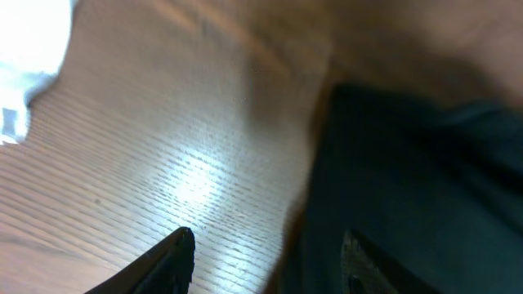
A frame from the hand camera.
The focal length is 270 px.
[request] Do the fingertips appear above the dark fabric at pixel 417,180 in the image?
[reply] no
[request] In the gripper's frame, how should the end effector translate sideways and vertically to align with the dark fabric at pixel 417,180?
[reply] 10.5cm to the right; 2.7cm down
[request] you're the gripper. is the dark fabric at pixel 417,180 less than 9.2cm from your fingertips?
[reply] no
